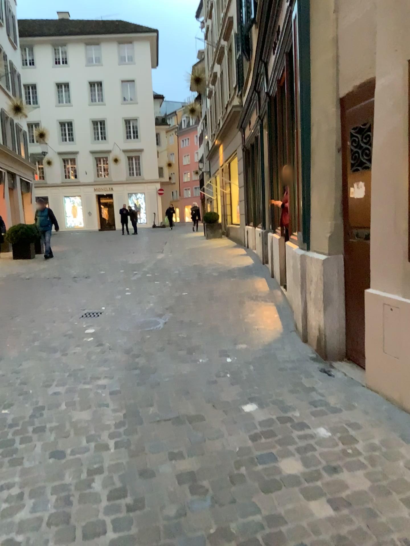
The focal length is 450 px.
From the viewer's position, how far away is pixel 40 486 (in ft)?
7.05

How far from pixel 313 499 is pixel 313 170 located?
2514 mm

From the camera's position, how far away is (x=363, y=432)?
7.82 ft

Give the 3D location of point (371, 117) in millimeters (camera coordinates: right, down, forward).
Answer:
(1060, -948, 2875)

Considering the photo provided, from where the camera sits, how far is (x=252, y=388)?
3119 millimetres

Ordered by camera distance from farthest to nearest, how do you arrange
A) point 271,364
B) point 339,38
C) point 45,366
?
point 45,366, point 271,364, point 339,38

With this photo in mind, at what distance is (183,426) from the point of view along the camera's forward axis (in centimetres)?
263

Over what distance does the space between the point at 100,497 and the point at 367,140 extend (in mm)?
2632

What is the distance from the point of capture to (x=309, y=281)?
3828 mm

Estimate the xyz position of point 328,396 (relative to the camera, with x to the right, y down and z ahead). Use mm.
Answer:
(787, 819, 2865)

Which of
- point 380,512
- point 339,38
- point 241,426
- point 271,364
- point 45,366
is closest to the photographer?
point 380,512

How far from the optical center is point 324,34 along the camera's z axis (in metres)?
3.35

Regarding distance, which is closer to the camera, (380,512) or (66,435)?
(380,512)

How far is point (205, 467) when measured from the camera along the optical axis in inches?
86.7

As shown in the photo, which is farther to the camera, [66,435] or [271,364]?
[271,364]

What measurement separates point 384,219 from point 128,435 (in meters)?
1.91

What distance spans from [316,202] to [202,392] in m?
1.77

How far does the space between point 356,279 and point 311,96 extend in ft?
4.90

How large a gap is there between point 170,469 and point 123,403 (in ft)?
2.99

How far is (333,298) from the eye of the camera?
3.44 m

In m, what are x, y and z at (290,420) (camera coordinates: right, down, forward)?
(0.49, 0.88, 2.60)

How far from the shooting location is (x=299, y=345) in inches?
158

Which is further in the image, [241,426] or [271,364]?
[271,364]
